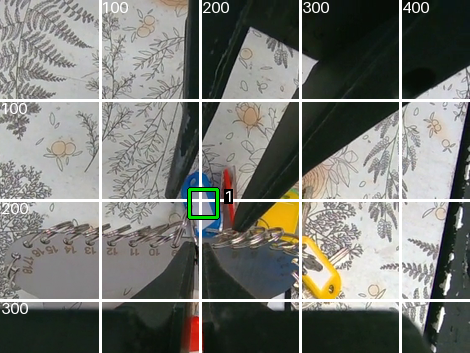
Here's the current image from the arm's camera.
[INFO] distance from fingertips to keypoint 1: 0.057 meters
